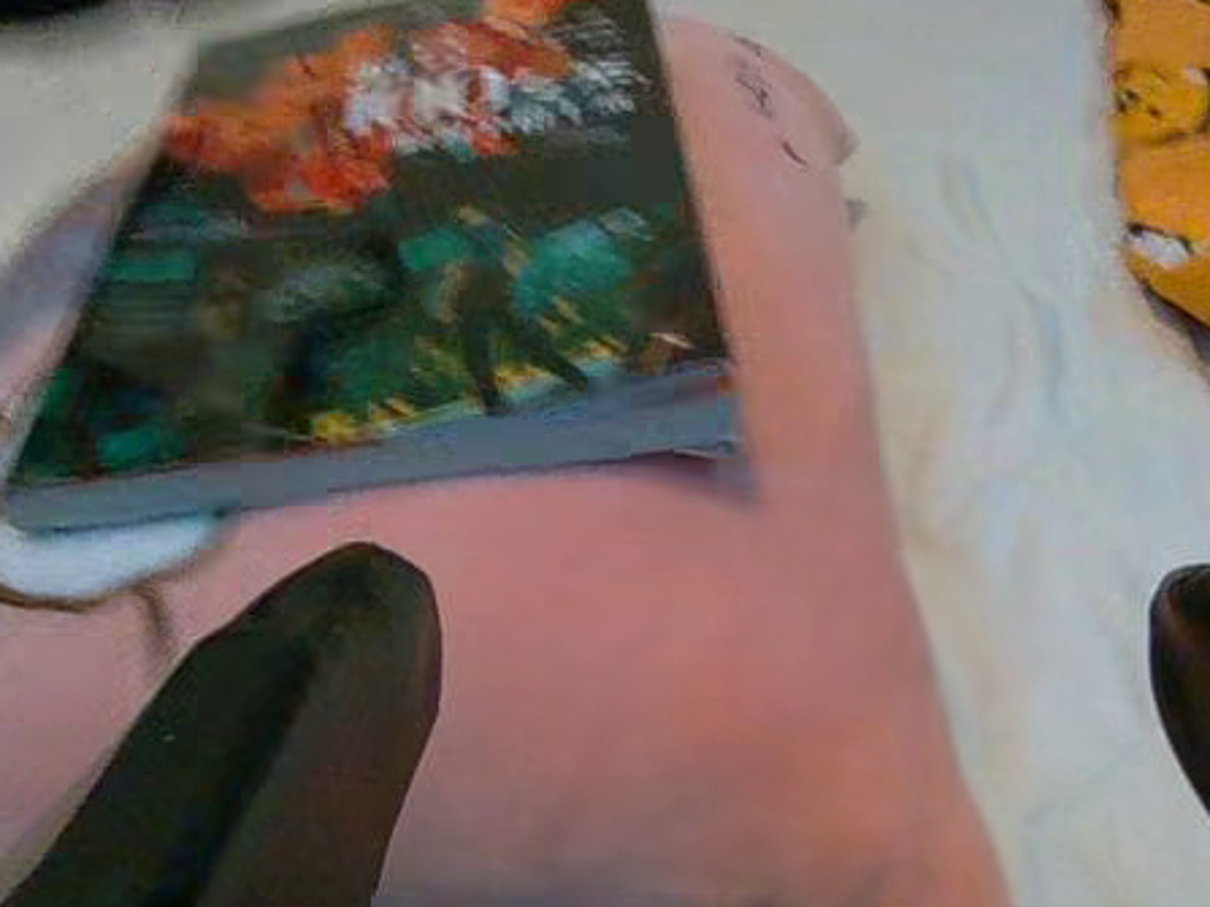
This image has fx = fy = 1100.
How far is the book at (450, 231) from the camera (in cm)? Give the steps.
Physical span ≈ 14.5 cm
Opposite edges: (98, 273), (692, 203)
Apparent span = √((692 - 98)² + (273 - 203)²) = 598 px
Distance from the camera = focal length · physical span / apparent span = 1100 · 14.5 / 598 = 26.7 cm
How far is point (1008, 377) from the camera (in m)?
0.414
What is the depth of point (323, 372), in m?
0.228
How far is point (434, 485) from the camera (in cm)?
21.4
